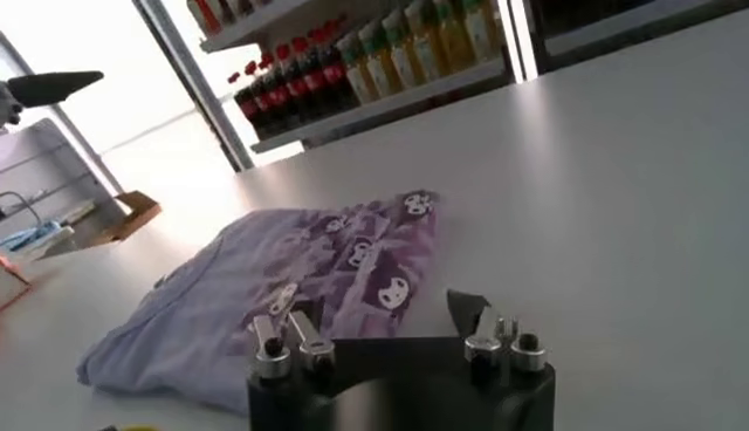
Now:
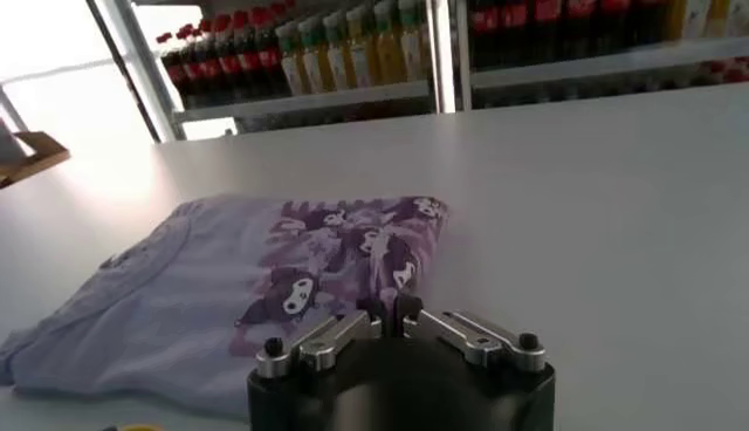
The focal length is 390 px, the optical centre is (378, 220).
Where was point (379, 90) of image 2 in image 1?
[449, 80]
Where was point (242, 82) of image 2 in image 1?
[311, 102]
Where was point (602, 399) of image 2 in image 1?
out of view
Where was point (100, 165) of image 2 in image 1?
[210, 196]
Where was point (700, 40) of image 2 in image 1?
out of view
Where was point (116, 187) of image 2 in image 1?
[235, 210]
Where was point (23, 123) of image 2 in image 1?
[120, 186]
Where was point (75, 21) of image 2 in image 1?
[151, 86]
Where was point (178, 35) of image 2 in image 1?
[246, 72]
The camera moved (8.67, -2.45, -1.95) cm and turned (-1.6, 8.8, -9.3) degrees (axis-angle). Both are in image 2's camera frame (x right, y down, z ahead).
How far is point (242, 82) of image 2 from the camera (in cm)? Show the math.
Same point in image 1: (311, 102)
Lens distortion: small
With the camera's turn undone = (311, 102) rotated by (1.6, -8.8, 9.3) degrees = (269, 71)
Parallax in x = 269 − 242 = 27 px
Pixels from centre = 269 − 378 = -109 px
Depth = (focal length × move right − pixels from centre × move ahead) / parallax = (390 × 8.67 − (-109) × (-1.95)) / 27 = (3381.3 − 212.55) / 27 = 3168.75 / 27 = 117.4 cm
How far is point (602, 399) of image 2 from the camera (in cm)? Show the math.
Same point in image 1: out of view, so can't triangulate
Depth by eye ≈ 18.5 cm
